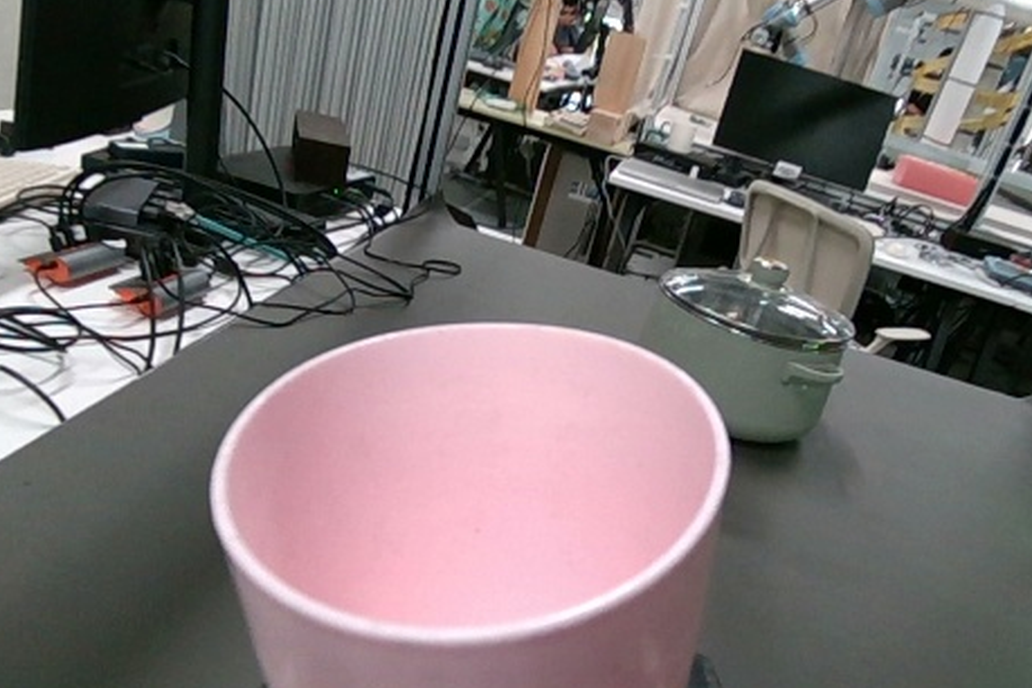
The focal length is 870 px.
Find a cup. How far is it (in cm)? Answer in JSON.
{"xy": [475, 574], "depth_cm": 16.6}
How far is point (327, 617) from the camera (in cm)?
9.1
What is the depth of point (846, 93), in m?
2.743
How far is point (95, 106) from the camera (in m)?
0.951
